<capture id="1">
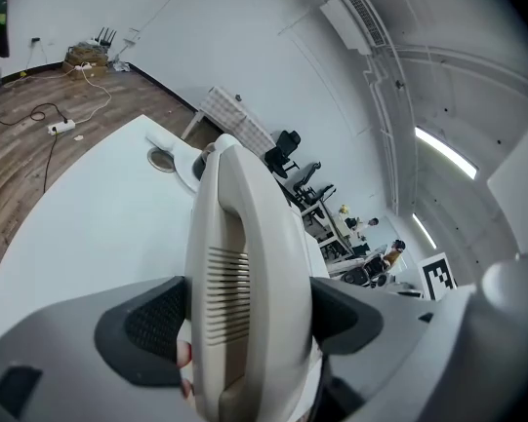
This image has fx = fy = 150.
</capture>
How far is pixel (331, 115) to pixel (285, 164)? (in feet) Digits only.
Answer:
4.6
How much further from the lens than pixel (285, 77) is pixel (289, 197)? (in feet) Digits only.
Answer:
5.5
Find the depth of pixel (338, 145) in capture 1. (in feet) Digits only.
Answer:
10.2
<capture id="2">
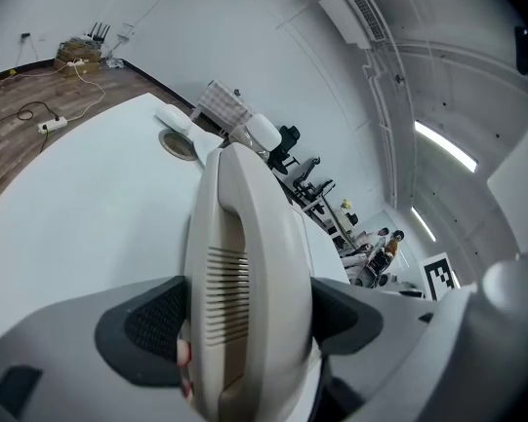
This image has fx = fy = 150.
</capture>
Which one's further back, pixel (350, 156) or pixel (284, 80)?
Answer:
pixel (350, 156)
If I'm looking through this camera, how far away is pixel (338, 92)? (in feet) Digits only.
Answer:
7.5
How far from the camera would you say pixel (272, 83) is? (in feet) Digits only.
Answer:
6.8
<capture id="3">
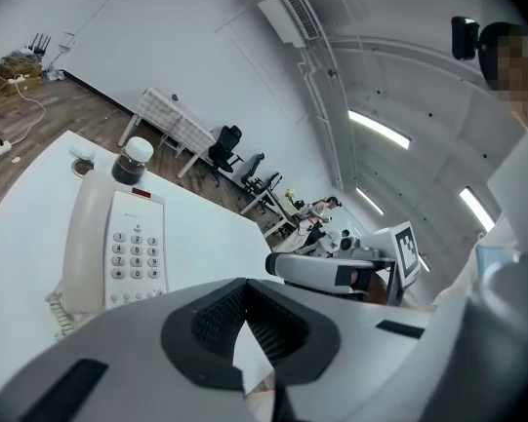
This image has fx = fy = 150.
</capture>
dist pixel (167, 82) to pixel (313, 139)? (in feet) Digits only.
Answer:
12.3
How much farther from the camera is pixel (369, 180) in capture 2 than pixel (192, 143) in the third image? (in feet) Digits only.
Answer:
8.3
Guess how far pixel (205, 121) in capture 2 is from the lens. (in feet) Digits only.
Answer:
7.5
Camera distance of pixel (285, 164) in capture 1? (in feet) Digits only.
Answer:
9.6
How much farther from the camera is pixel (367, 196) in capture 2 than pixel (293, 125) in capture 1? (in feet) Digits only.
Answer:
6.3
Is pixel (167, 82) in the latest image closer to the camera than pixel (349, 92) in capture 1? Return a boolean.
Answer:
True
